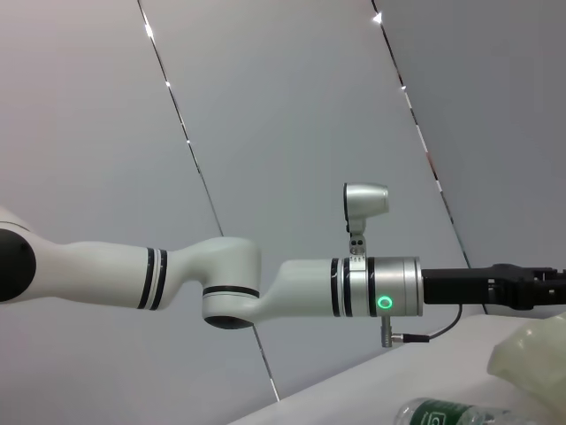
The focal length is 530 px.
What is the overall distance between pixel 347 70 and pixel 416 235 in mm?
326

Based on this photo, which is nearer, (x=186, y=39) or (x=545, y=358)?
(x=545, y=358)

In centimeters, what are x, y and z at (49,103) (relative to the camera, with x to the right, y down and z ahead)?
(-38.2, -17.6, 86.1)

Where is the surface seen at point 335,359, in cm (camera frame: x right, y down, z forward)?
(8.0, 25.0, 91.7)

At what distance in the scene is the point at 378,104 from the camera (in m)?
0.98

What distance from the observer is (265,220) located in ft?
3.00

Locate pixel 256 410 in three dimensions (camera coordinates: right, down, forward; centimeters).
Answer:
(-5.2, 32.0, 87.7)

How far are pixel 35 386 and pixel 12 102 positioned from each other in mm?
438

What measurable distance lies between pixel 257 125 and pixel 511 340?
1.759ft

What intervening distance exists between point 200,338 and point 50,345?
0.22m

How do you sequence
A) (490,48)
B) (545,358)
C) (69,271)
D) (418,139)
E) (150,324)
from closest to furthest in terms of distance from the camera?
(69,271) < (545,358) < (490,48) < (150,324) < (418,139)

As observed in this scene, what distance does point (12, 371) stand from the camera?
804 mm

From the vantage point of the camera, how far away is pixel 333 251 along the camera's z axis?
3.072 ft

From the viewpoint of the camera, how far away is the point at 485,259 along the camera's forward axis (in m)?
0.93

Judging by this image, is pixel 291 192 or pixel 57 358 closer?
pixel 57 358

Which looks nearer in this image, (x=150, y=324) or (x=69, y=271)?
(x=69, y=271)

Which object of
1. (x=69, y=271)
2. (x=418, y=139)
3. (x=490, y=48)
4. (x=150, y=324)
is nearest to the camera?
(x=69, y=271)

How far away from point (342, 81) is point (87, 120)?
17.51 inches

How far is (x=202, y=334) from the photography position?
2.866 ft

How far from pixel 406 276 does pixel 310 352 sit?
18.09 inches

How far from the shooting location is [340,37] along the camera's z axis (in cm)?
98.2

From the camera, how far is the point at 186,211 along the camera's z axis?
888mm

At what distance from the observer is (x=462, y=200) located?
3.073 feet
